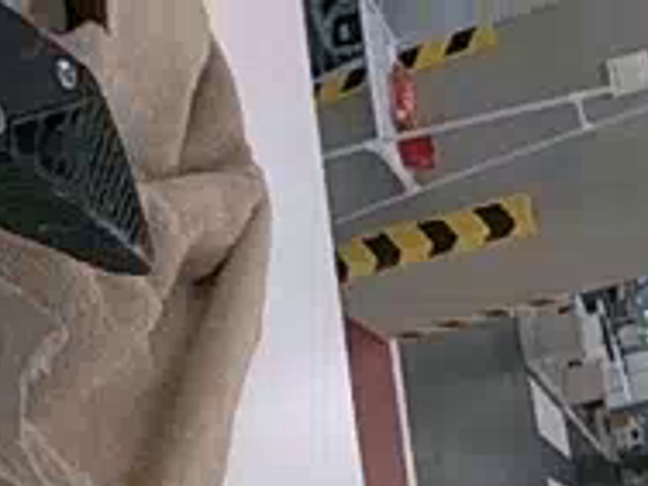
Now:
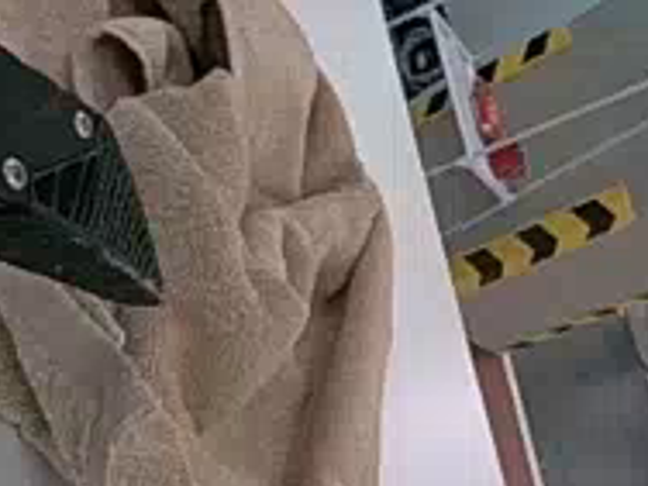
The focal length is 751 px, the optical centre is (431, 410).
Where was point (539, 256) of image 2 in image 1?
[437, 250]
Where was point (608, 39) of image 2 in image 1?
[530, 48]
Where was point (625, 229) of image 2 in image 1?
[523, 237]
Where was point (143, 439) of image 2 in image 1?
moved
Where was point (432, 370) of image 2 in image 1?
[302, 363]
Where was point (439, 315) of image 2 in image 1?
[317, 307]
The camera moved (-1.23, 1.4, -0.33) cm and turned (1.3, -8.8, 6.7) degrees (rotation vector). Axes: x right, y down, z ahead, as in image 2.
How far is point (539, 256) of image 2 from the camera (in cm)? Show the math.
Match in image 1: (437, 250)
Lens distortion: small
Without the rotation = (437, 250) rotated by (-1.3, 8.8, -6.7) degrees = (535, 260)
Disparity in x = 535 - 539 = -4 px, too small to triangulate
Depth: about 237.4 cm
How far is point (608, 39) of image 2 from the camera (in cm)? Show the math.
Match in image 1: (530, 48)
Lens distortion: small
Without the rotation = (530, 48) rotated by (-1.3, 8.8, -6.7) degrees = (605, 43)
Disparity in y = 43 - 39 = 4 px, too small to triangulate
Depth: about 231.3 cm
